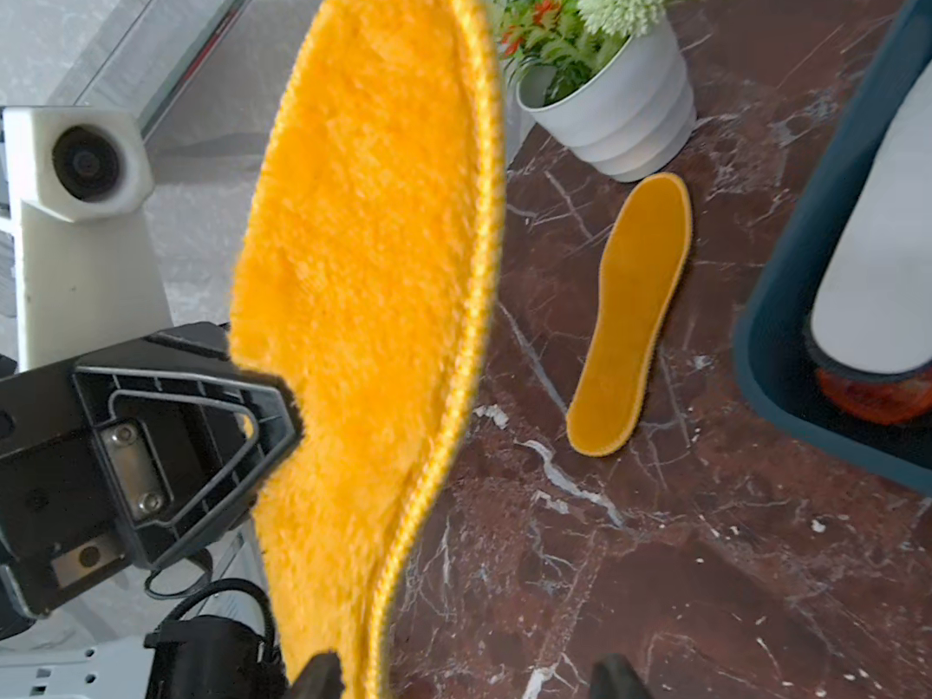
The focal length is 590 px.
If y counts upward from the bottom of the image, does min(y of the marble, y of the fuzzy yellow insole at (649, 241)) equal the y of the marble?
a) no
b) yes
b

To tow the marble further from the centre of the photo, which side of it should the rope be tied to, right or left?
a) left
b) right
b

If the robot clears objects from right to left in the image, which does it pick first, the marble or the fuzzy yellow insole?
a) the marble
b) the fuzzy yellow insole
a

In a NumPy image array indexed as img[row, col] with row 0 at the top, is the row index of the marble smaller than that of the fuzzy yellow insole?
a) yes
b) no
b

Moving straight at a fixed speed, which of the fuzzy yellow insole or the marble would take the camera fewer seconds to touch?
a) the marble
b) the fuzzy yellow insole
a

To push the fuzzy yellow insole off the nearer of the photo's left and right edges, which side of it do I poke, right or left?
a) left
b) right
a

